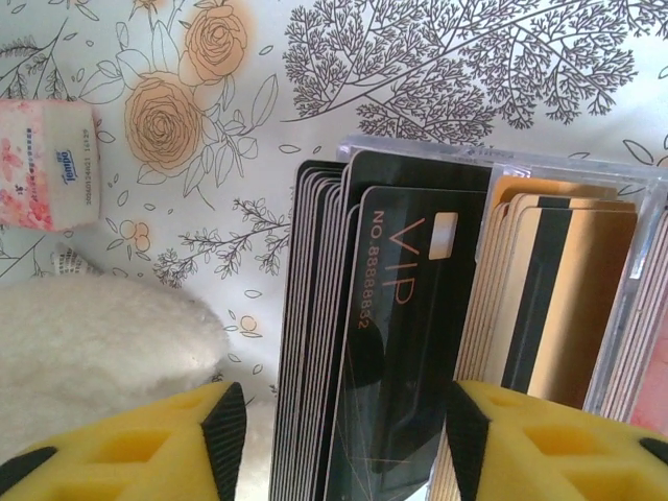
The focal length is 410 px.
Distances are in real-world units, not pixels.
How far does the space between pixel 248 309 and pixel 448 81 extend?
4.71 inches

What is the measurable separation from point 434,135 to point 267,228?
74 millimetres

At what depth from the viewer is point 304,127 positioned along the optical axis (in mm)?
155

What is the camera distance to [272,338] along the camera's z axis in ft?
0.581

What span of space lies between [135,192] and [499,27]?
160 millimetres

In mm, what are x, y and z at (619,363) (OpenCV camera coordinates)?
(73, 29, 104)

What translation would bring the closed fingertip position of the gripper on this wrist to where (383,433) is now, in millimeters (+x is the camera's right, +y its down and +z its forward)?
(9, 10, 5)

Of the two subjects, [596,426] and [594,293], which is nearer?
[596,426]

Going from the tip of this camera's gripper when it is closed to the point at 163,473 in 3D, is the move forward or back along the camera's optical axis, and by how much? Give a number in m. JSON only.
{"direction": "back", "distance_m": 0.037}

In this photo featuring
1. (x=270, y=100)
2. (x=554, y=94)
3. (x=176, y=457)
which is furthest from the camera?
(x=270, y=100)

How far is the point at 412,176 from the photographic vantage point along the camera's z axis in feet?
0.277

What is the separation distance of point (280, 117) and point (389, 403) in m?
0.112

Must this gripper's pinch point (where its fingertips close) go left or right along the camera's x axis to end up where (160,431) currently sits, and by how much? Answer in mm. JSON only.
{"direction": "left", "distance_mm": 32}

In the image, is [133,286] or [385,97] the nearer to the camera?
[385,97]

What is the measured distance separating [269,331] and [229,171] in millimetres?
70

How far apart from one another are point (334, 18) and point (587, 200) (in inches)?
4.14

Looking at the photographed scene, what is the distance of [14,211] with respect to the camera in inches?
6.66

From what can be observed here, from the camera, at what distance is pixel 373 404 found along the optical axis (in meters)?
0.095

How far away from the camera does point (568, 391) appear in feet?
0.342

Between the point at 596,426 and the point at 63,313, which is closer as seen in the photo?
the point at 596,426

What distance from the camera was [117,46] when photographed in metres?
0.171

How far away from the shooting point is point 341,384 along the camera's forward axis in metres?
0.089

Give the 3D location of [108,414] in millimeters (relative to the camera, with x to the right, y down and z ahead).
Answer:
(-78, 55, 136)

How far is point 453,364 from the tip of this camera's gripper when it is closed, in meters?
0.030

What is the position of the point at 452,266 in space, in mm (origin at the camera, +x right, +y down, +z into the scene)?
(27, 4, 96)

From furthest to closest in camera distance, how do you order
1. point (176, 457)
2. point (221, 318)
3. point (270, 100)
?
point (221, 318) → point (270, 100) → point (176, 457)

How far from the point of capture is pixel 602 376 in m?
0.105
